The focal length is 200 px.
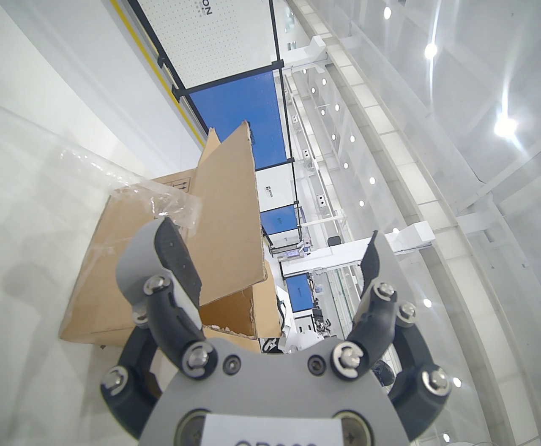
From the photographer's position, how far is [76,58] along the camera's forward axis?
0.983 meters

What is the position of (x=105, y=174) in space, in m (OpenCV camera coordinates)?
(-0.300, -0.086, 0.341)

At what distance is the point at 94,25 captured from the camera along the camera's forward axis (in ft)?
3.666

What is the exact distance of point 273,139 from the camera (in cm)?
280.8

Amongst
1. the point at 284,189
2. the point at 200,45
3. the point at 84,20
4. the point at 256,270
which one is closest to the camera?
the point at 256,270

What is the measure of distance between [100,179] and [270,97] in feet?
7.844

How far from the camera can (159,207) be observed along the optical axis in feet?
0.929

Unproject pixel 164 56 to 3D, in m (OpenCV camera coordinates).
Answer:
(-1.027, -1.526, 1.754)

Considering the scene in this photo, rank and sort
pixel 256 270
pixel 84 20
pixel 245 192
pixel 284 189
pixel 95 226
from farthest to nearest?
1. pixel 284 189
2. pixel 84 20
3. pixel 95 226
4. pixel 245 192
5. pixel 256 270

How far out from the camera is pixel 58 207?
0.253m

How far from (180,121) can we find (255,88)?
0.889 m

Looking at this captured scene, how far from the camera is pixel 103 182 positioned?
1.097 feet

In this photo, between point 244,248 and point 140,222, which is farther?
point 140,222

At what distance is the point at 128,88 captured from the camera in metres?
1.386

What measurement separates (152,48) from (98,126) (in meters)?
2.183

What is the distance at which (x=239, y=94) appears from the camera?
218.7 centimetres

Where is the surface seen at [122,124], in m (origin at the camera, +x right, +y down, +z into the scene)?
(-1.018, -0.652, 1.278)

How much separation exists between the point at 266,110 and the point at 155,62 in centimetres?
120.2

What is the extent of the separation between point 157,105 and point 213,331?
2111mm

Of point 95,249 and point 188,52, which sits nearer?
point 95,249

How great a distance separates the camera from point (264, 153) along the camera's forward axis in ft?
9.912

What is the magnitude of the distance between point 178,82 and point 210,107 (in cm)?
38.4
